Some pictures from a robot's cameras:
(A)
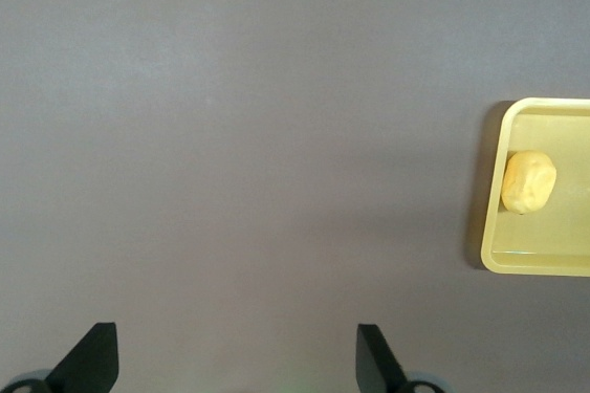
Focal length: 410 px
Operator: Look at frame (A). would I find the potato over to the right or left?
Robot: Right.
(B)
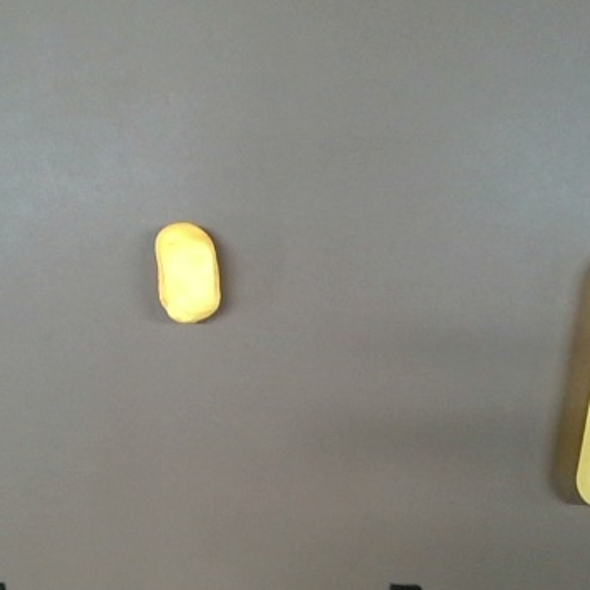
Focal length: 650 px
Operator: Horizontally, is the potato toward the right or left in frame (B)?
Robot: Left.
